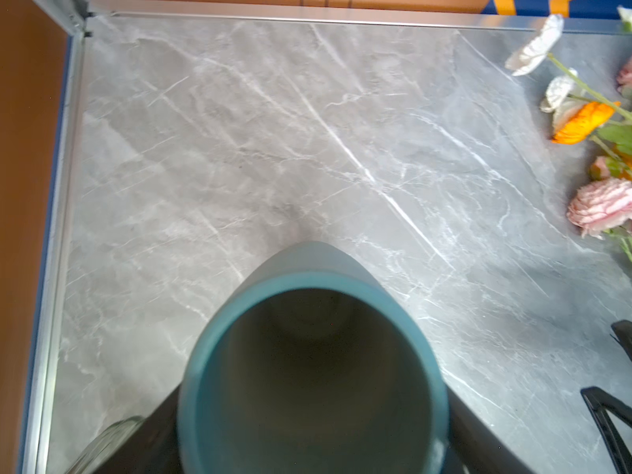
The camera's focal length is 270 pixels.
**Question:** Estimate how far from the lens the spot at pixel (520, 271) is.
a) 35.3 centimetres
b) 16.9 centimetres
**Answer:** a)

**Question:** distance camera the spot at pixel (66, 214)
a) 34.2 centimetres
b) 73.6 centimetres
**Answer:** a)

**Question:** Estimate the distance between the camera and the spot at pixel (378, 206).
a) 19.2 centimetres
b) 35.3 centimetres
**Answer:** b)

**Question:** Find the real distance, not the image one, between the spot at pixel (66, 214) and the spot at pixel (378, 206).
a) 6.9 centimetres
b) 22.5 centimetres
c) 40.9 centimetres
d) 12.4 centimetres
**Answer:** c)

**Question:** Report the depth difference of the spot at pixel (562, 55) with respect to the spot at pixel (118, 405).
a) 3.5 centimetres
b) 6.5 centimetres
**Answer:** b)

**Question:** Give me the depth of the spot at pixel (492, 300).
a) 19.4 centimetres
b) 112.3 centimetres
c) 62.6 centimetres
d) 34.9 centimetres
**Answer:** d)

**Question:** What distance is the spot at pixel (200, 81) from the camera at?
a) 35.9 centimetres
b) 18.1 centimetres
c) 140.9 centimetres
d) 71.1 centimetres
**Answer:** a)

